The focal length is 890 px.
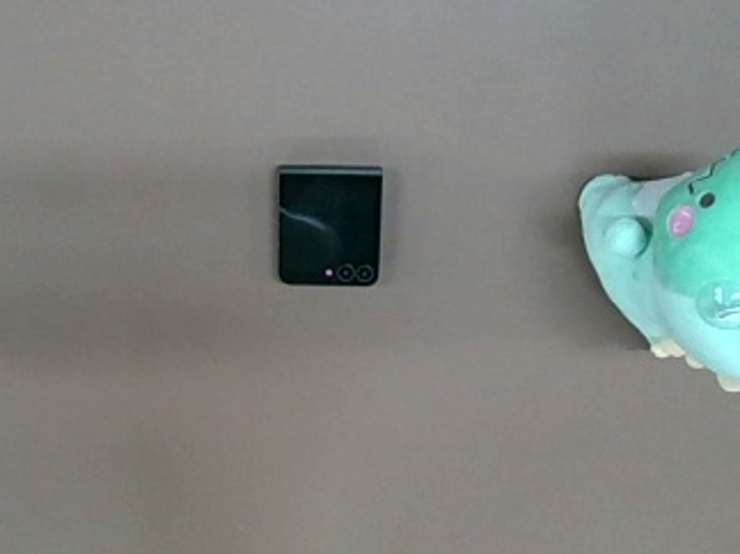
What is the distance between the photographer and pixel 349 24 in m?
0.59

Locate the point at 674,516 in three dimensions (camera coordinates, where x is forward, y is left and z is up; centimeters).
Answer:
(69.5, -22.8, -18.1)

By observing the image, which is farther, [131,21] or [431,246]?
[431,246]

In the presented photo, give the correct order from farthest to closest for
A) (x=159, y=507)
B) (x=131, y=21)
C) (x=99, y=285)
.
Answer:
(x=159, y=507) > (x=99, y=285) > (x=131, y=21)

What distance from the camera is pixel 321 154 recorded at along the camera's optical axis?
2.000 ft

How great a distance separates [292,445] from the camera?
2.192ft

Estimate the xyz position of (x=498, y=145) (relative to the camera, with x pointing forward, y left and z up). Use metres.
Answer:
(0.613, -0.086, 0.090)

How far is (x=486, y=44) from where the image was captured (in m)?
0.59

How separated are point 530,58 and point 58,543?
0.51 metres

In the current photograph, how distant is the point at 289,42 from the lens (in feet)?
1.93

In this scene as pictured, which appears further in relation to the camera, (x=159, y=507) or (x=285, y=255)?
(x=159, y=507)

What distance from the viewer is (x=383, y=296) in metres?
0.64

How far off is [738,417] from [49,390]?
50.9 centimetres

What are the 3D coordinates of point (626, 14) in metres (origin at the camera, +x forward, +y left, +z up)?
(0.592, -0.165, 0.171)

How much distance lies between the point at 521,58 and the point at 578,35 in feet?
0.13

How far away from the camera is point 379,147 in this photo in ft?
2.00

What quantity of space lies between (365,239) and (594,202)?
0.498ft

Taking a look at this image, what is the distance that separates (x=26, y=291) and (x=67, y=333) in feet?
0.14

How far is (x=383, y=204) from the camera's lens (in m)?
0.62

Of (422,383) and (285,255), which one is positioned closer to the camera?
(285,255)

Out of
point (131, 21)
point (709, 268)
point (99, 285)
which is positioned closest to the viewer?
point (709, 268)

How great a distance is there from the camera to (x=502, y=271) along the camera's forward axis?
2.091ft

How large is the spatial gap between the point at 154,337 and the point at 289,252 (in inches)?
4.79
